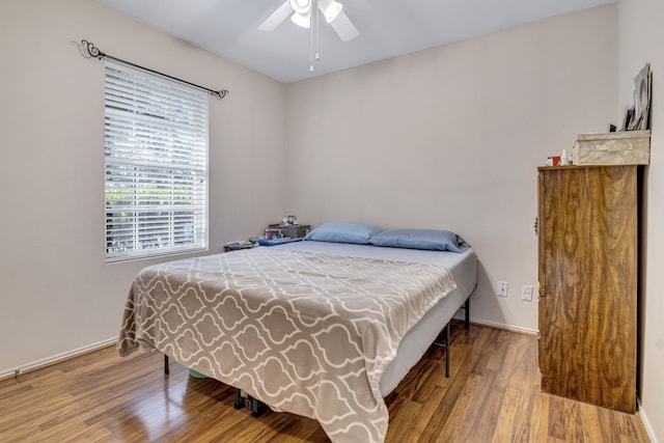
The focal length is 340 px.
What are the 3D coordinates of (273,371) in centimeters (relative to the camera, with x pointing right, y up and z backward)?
(-25, -65, -147)

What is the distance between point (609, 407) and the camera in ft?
5.97

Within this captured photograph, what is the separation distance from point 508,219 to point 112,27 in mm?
3479

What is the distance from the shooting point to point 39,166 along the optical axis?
89.0 inches

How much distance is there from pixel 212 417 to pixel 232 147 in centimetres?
260

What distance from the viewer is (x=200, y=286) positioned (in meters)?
1.75

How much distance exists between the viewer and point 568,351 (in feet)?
6.29

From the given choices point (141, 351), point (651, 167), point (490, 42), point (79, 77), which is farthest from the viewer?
point (490, 42)

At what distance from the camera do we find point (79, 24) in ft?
7.91

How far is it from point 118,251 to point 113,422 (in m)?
1.43

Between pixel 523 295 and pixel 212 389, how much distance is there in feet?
8.13

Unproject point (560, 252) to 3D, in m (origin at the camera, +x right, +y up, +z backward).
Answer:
(1.29, -0.18, -1.93)

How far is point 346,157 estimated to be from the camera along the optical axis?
378 centimetres

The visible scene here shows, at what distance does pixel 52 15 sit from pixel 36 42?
226 mm

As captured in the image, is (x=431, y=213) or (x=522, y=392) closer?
(x=522, y=392)

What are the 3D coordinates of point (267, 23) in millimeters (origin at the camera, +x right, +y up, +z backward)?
(-433, 1325, -2285)

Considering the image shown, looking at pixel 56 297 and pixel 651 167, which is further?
pixel 56 297

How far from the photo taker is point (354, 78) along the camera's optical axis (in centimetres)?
368

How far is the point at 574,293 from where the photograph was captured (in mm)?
1901

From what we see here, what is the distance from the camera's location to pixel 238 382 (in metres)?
1.59

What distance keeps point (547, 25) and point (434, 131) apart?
1143mm

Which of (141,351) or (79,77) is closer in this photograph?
(141,351)

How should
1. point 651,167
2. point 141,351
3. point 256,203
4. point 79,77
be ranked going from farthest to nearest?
point 256,203 > point 79,77 > point 141,351 > point 651,167
